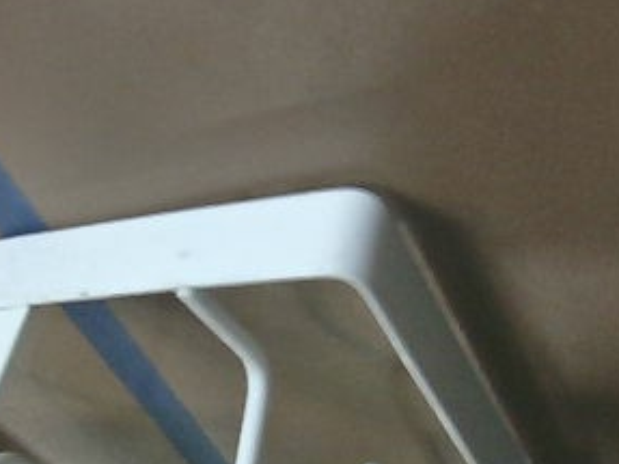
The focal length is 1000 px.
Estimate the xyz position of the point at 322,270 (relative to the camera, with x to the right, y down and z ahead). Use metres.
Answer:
(0.002, 0.005, 0.129)

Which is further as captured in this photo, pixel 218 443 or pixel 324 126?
pixel 218 443

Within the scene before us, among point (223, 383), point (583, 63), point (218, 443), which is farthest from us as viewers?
point (218, 443)

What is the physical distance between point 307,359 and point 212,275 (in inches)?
1.77

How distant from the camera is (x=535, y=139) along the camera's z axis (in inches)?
4.97

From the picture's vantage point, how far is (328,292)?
0.159 m

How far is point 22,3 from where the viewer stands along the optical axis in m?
0.123

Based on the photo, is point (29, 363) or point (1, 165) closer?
point (1, 165)

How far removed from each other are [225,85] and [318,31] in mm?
15

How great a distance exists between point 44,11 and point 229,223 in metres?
0.038

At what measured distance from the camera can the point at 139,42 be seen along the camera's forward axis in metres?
0.125

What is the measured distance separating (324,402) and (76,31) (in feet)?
0.296

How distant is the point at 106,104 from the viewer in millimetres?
134

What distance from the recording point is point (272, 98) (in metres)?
0.128

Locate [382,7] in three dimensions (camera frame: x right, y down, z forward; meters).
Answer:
(0.008, -0.025, 0.115)

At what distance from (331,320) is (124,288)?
38mm

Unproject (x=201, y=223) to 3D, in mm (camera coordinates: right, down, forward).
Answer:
(-15, -1, 143)

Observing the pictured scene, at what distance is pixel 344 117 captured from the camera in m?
0.129

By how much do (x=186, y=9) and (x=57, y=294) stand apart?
5.2 cm

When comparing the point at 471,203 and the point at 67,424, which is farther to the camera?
the point at 67,424

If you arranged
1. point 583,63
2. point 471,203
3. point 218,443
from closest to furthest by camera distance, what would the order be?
1. point 583,63
2. point 471,203
3. point 218,443

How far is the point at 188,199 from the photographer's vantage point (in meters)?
0.147

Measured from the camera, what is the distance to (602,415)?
0.566 ft
